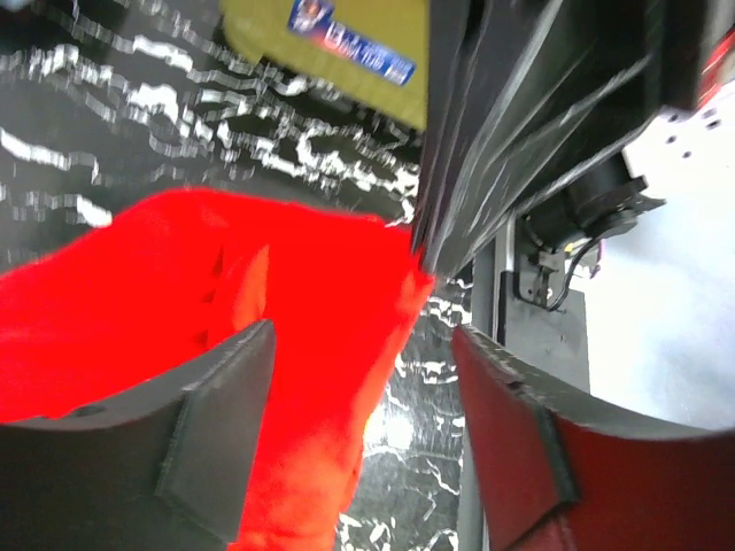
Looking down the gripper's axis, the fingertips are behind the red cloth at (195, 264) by sixteen centimetres.
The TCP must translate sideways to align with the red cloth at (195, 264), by fourteen centimetres to the left.
